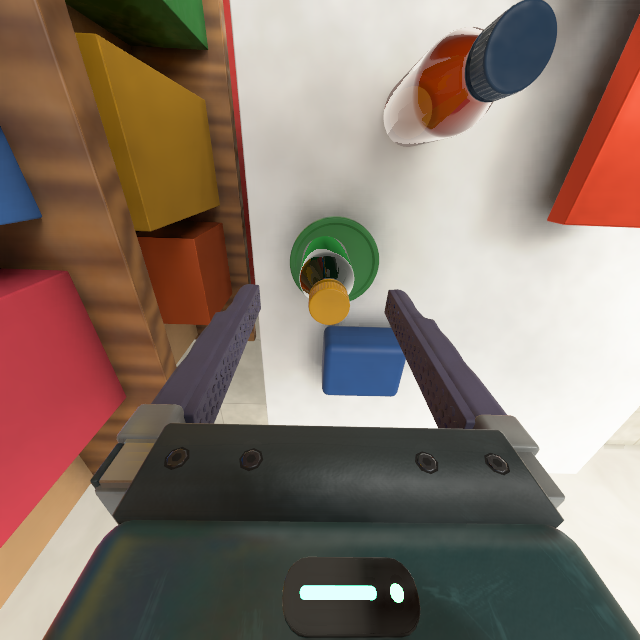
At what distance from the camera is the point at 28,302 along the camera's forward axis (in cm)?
22.7

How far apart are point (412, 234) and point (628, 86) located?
191mm

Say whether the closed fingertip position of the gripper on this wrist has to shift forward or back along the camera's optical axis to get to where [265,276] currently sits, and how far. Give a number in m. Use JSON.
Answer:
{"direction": "forward", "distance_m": 0.175}

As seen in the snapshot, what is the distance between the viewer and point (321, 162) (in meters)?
0.279

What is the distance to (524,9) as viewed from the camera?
11.3 centimetres

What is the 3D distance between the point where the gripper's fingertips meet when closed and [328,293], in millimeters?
5

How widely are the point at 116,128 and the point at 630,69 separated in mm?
508

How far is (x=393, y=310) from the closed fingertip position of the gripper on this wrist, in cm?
4.4

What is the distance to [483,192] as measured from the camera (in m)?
0.295

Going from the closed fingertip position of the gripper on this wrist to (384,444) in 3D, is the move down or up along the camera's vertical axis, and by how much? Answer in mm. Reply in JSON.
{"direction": "down", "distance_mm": 41}

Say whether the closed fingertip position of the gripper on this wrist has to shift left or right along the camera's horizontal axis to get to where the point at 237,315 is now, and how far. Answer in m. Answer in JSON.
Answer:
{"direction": "left", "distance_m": 0.043}

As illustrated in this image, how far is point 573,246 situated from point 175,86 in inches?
25.16

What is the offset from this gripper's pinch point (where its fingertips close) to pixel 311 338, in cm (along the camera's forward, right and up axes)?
(22.5, -1.5, -4.2)

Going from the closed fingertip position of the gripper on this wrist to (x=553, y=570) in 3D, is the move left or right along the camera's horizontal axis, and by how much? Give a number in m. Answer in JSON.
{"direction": "right", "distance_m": 0.034}

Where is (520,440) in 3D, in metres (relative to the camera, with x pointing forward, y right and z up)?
(0.071, 0.055, -0.033)

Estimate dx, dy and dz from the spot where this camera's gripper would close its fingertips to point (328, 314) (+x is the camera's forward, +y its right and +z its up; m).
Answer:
(0.008, 0.003, -0.010)

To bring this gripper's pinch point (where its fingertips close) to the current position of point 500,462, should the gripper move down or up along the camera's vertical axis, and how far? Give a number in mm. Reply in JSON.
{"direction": "down", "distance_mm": 44}

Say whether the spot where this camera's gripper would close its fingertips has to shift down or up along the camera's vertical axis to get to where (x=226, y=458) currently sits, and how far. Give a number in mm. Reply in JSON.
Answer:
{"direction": "down", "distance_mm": 42}

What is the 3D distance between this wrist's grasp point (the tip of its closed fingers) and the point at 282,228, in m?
0.180

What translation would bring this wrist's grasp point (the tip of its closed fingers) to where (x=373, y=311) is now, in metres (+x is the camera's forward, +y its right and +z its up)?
(0.203, 0.074, -0.001)
